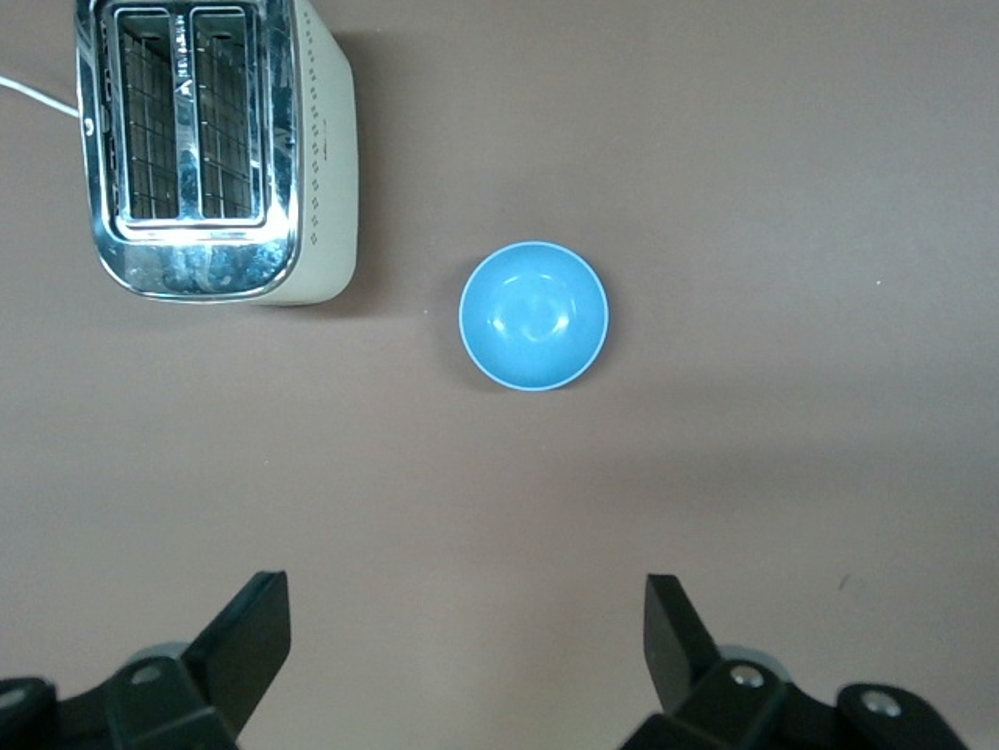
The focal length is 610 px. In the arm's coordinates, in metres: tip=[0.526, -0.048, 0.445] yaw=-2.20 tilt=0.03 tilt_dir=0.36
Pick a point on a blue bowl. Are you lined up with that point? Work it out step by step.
Blue bowl: pixel (533, 311)
Going straight down, the gripper lands at: (506, 412)
Gap right in the image ≈ 0.028 m
Gap up in the image ≈ 0.099 m
Image right, in the arm's axes = (cos(yaw), sin(yaw)) = (cos(-2.20), sin(-2.20)) = (-0.589, -0.808)
Image up, in the arm's axes = (-sin(yaw), cos(yaw)) = (0.808, -0.589)
Move = gap right × image right + gap up × image up = 0.028 × (-0.589, -0.808) + 0.099 × (0.808, -0.589) = (0.064, -0.081) m
Target = tip + move = (0.526, -0.048) + (0.064, -0.081) = (0.590, -0.129) m
Distance to move = √(0.064² + (-0.081)²) = 0.103 m
Lined up (within 0.02 m)? 0.103 ≥ 0.02, so no
